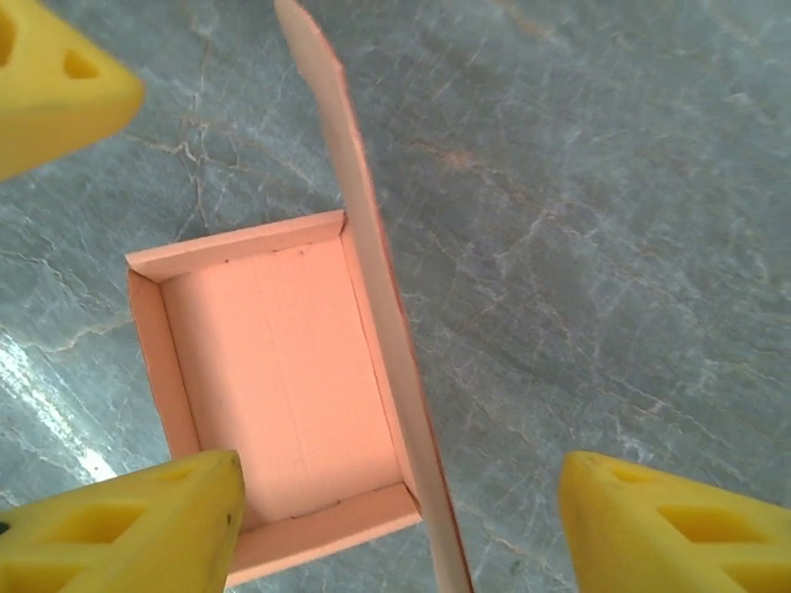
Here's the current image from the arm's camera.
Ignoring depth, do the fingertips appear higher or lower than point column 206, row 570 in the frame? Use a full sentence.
In the frame, the fingertips appear higher than point column 206, row 570.

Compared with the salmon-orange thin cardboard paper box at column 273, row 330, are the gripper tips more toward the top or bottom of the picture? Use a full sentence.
The gripper tips are closer to the bottom edge than the salmon-orange thin cardboard paper box at column 273, row 330.

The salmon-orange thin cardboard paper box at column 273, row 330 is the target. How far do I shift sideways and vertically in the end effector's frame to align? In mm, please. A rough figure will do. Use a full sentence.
It's 69 millimeters to the left and 60 millimeters down in the gripper's frame.

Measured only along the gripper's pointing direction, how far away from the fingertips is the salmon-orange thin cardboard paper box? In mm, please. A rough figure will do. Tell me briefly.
Around 157 millimeters forward.

